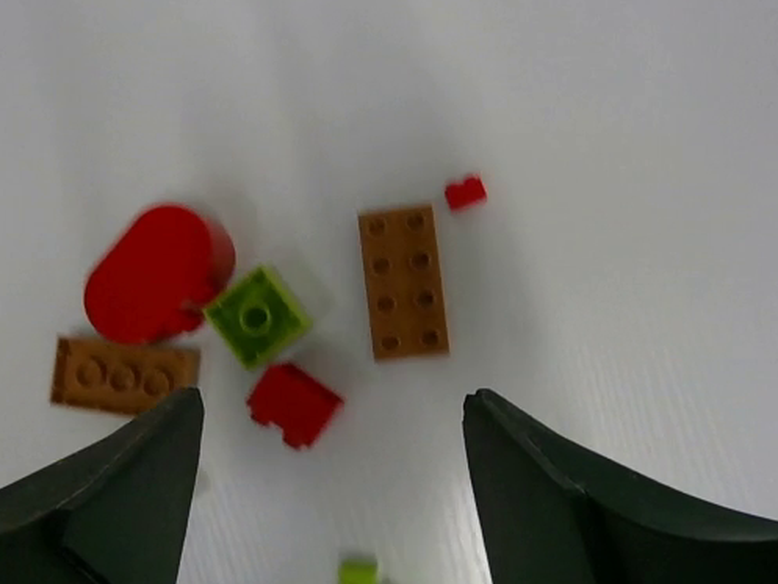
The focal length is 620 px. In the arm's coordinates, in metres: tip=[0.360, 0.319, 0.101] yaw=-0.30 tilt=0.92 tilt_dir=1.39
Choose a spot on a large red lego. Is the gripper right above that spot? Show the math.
Large red lego: at (291, 401)
Spot straight below the gripper: (374, 381)
Offset right in the image ≈ -0.029 m
Offset up in the image ≈ -0.007 m
Image right, in the arm's axes = (cos(yaw), sin(yaw)) = (cos(-0.30), sin(-0.30)) = (0.955, -0.296)
Image up, in the arm's axes = (-sin(yaw), cos(yaw)) = (0.296, 0.955)
Move = offset right · image right + offset up · image up = -0.029 · (0.955, -0.296) + (-0.007) · (0.296, 0.955) = (-0.030, 0.002) m
Target = tip + move = (0.360, 0.319) + (-0.030, 0.002) = (0.330, 0.321) m
Distance to move = √((-0.030)² + 0.002²) = 0.030 m
Lined up (within 0.02 m)? 0.030 ≥ 0.02, so no
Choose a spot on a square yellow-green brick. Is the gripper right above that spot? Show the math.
Square yellow-green brick: at (257, 315)
Spot straight below the gripper: (374, 381)
Offset right in the image ≈ -0.046 m
Offset up in the image ≈ 0.028 m
Image right, in the arm's axes = (cos(yaw), sin(yaw)) = (cos(-0.30), sin(-0.30)) = (0.955, -0.296)
Image up, in the arm's axes = (-sin(yaw), cos(yaw)) = (0.296, 0.955)
Move = offset right · image right + offset up · image up = -0.046 · (0.955, -0.296) + 0.028 · (0.296, 0.955) = (-0.036, 0.040) m
Target = tip + move = (0.360, 0.319) + (-0.036, 0.040) = (0.324, 0.359) m
Distance to move = √((-0.036)² + 0.040²) = 0.054 m
Lined up (within 0.02 m)? 0.054 ≥ 0.02, so no
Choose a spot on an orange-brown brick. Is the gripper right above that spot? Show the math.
Orange-brown brick: at (403, 276)
Spot straight below the gripper: (374, 381)
Offset right in the image ≈ 0.014 m
Offset up in the image ≈ 0.044 m
Image right, in the arm's axes = (cos(yaw), sin(yaw)) = (cos(-0.30), sin(-0.30)) = (0.955, -0.296)
Image up, in the arm's axes = (-sin(yaw), cos(yaw)) = (0.296, 0.955)
Move = offset right · image right + offset up · image up = 0.014 · (0.955, -0.296) + 0.044 · (0.296, 0.955) = (0.026, 0.038) m
Target = tip + move = (0.360, 0.319) + (0.026, 0.038) = (0.386, 0.357) m
Distance to move = √(0.026² + 0.038²) = 0.046 m
Lined up (within 0.02 m)? 0.046 ≥ 0.02, so no
